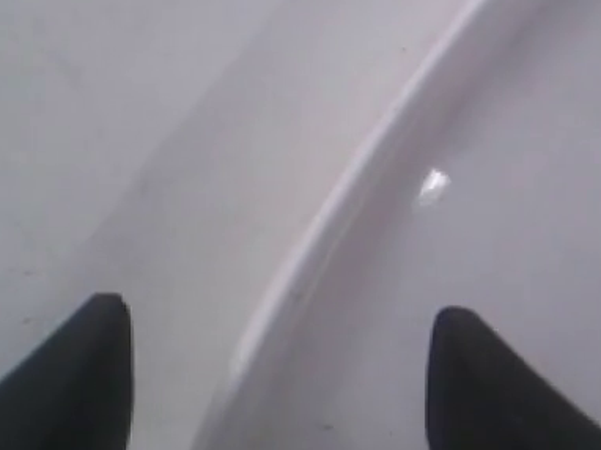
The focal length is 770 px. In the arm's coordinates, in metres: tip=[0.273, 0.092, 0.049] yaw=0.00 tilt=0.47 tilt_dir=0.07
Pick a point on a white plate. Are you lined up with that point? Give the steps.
White plate: at (549, 164)
Where the gripper would land: (177, 267)
Offset right in the picture: about 0.104 m
Offset up in the picture: about 0.011 m
Picture right, in the arm's axes = (cos(yaw), sin(yaw)) = (cos(0.00), sin(0.00)) = (1.000, 0.000)
Picture up, in the arm's axes = (-sin(yaw), cos(yaw)) = (0.000, 1.000)
Move = offset right * picture right + offset up * picture up = 0.104 * (1.000, 0.000) + 0.011 * (0.000, 1.000) = (0.104, 0.011) m
New position = tip + move = (0.273, 0.092) + (0.104, 0.011) = (0.377, 0.103) m
Length of the move = sqrt(0.104^2 + 0.011^2) = 0.105 m
Lined up (within 0.02 m)? 0.105 >= 0.02, so no
